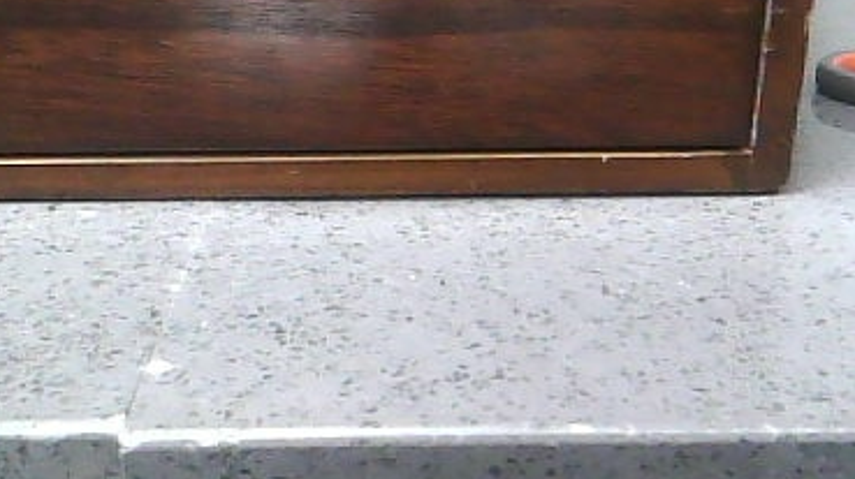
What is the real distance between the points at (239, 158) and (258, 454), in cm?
12.7
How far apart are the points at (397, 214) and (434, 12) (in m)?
0.062
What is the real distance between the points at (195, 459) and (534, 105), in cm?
15.3
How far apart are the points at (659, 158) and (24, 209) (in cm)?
19.2
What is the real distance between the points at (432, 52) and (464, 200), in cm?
4.6
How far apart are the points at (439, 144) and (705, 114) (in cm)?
7.9
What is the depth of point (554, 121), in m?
0.339
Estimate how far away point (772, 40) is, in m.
0.328
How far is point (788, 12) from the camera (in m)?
0.325
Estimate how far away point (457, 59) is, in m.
0.332
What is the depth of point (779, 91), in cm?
33.3
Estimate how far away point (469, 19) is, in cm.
32.8
